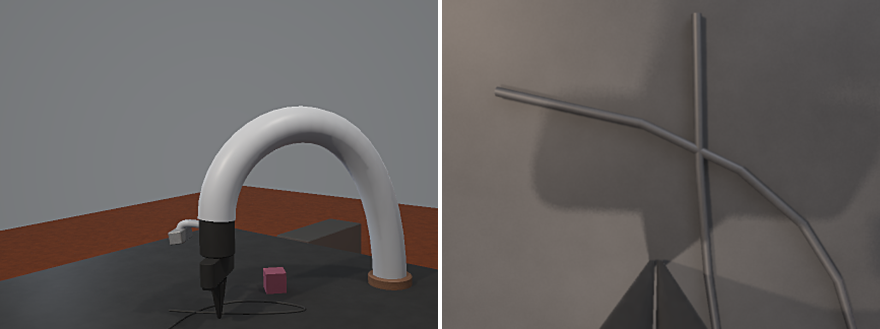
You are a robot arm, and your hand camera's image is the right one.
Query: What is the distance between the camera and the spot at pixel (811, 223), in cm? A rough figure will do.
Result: 15 centimetres
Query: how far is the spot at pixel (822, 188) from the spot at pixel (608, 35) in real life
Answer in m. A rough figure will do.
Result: 0.11 metres
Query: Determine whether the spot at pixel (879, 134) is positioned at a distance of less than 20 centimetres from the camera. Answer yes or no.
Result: Yes
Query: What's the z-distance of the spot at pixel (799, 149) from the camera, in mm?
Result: 143 millimetres
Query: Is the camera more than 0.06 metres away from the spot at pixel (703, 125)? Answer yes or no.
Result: Yes
